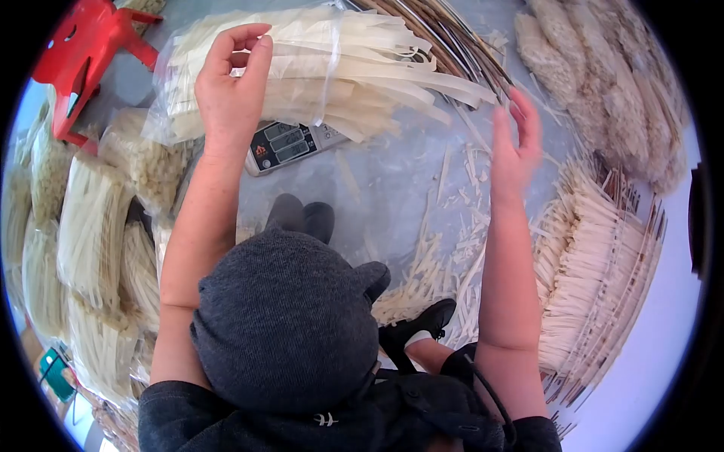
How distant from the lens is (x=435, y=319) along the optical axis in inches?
24.58

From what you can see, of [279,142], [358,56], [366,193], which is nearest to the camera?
[358,56]

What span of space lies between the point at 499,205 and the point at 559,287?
900 millimetres

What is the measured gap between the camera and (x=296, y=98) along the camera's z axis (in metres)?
0.28

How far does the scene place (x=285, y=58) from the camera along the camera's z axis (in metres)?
0.23

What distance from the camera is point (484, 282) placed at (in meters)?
0.28

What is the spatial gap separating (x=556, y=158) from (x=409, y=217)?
74.1 cm

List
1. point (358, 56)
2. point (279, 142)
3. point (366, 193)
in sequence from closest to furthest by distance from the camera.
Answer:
point (358, 56) → point (279, 142) → point (366, 193)

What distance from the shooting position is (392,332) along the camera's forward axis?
2.128 feet

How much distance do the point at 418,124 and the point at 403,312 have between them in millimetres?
534

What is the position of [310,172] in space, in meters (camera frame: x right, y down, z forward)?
(-0.104, -0.115, 0.526)

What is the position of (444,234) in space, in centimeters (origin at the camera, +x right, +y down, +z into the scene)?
(26.0, 3.5, 63.2)

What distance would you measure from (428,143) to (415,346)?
55.1 cm

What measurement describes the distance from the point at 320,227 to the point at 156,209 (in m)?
0.40

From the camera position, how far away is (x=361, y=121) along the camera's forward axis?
34.5 centimetres

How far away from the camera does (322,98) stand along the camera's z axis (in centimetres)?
28.5

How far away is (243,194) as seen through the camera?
50.3 centimetres

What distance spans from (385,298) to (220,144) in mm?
575

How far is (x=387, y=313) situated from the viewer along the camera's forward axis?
63.8cm

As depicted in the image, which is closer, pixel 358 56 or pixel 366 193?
pixel 358 56

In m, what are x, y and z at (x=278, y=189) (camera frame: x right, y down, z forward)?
(-0.180, -0.076, 0.523)

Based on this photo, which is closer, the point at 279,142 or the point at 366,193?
the point at 279,142
